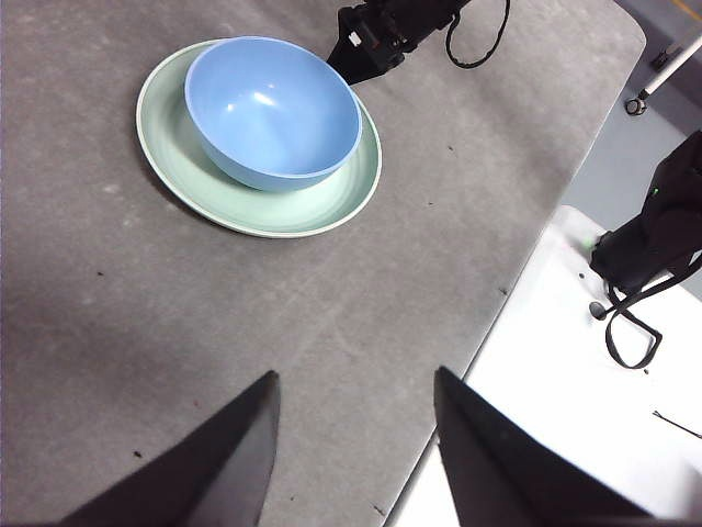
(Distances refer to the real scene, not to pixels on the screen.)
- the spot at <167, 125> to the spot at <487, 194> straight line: 30.5 cm
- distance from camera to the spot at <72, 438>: 28.9 cm
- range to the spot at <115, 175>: 37.1 cm
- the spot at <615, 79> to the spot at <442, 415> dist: 73.6 cm
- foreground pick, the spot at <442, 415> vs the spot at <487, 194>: the spot at <442, 415>
